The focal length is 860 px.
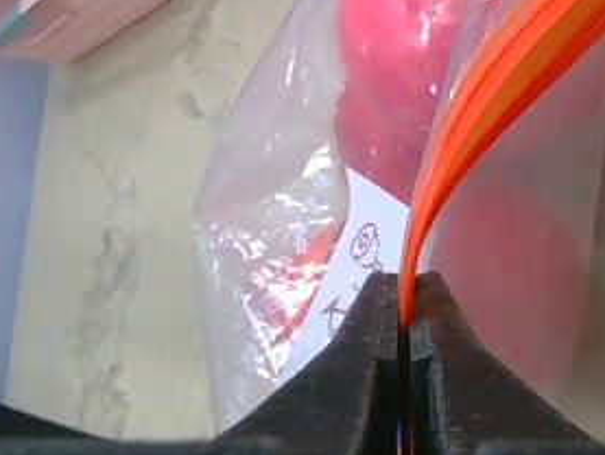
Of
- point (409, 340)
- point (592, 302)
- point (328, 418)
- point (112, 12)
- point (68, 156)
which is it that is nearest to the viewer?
point (328, 418)

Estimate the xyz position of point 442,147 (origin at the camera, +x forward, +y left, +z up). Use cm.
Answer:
(12.4, -2.0, 1.2)

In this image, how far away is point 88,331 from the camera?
0.66m

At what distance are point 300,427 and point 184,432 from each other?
0.46 meters

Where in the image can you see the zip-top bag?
[573,165]

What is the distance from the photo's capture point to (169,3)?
610 mm

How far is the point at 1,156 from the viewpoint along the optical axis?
81.7 centimetres

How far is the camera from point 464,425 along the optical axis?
0.08 metres

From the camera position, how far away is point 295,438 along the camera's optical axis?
0.08m

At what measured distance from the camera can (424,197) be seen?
0.13m

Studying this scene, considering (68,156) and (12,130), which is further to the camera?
(12,130)

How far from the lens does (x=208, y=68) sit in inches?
21.58

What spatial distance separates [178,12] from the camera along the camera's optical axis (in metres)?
0.60

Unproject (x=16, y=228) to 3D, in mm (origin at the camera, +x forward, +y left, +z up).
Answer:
(827, 261, 0)

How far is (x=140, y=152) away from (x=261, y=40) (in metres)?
0.16

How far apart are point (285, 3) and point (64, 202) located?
329 mm

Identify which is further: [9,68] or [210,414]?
[9,68]
